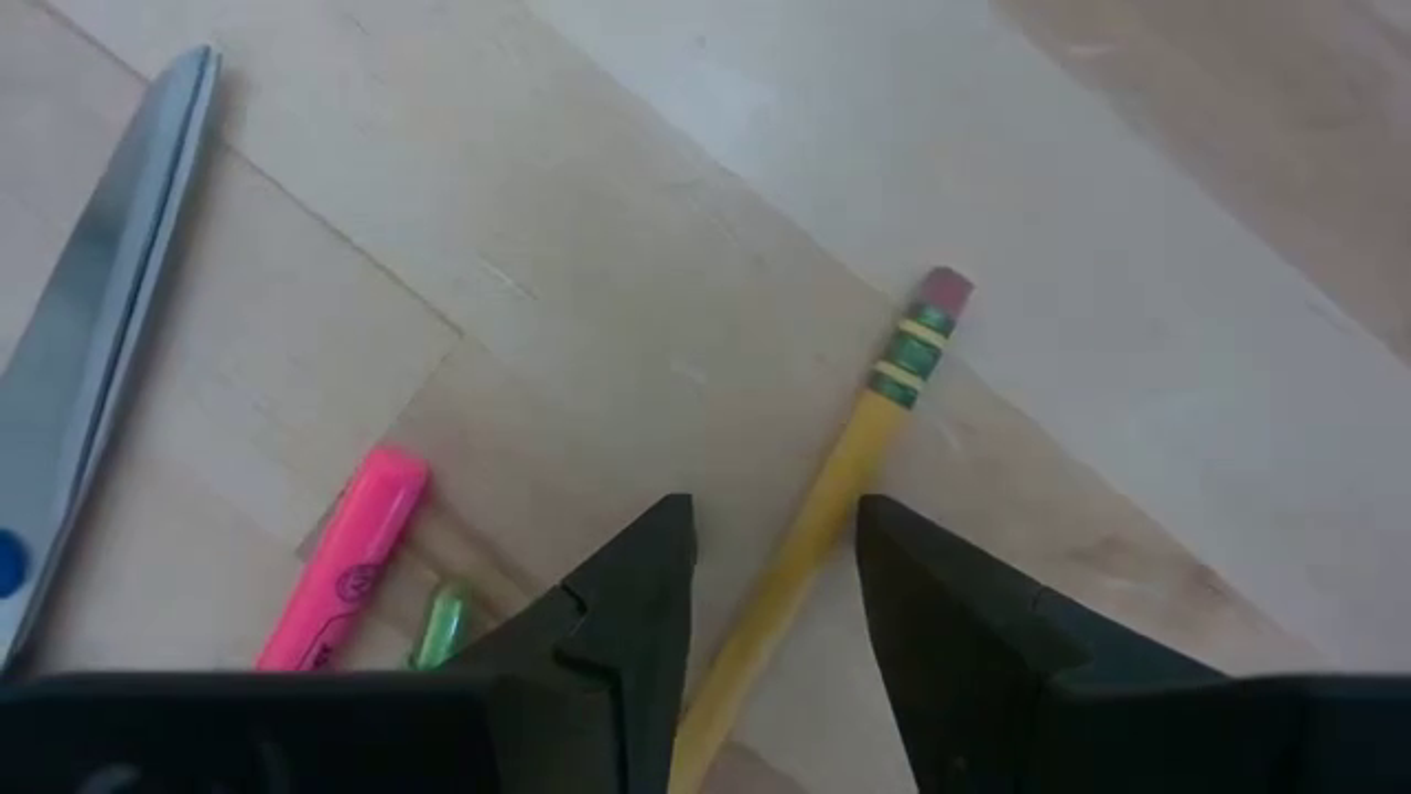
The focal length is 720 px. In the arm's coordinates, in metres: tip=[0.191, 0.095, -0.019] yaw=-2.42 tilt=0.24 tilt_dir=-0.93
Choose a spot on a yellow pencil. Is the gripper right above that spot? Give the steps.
Yellow pencil: at (849, 475)
Spot straight below the gripper: (777, 523)
Gap right in the picture ≈ 0.011 m
Gap up in the picture ≈ 0.008 m
Picture right, in the arm's axes = (cos(yaw), sin(yaw)) = (cos(-2.42), sin(-2.42)) = (-0.751, -0.661)
Picture up, in the arm's axes = (-sin(yaw), cos(yaw)) = (0.661, -0.751)
Move = gap right × picture right + gap up × picture up = 0.011 × (-0.751, -0.661) + 0.008 × (0.661, -0.751) = (-0.003, -0.013) m
Target = tip + move = (0.191, 0.095) + (-0.003, -0.013) = (0.188, 0.082) m
Length of the move = √((-0.003)² + (-0.013)²) = 0.013 m
Lined up (within 0.02 m)? 0.013 < 0.02, so yes
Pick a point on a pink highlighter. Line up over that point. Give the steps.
Pink highlighter: at (342, 585)
Spot straight below the gripper: (777, 523)
Gap right in the picture ≈ -0.063 m
Gap up in the picture ≈ -0.008 m
Picture right, in the arm's axes = (cos(yaw), sin(yaw)) = (cos(-2.42), sin(-2.42)) = (-0.751, -0.661)
Picture up, in the arm's axes = (-sin(yaw), cos(yaw)) = (0.661, -0.751)
Move = gap right × picture right + gap up × picture up = -0.063 × (-0.751, -0.661) + (-0.008) × (0.661, -0.751) = (0.042, 0.048) m
Target = tip + move = (0.191, 0.095) + (0.042, 0.048) = (0.233, 0.143) m
Length of the move = √(0.042² + 0.048²) = 0.064 m
Already lined up (within 0.02 m)? 0.064 ≥ 0.02, so no
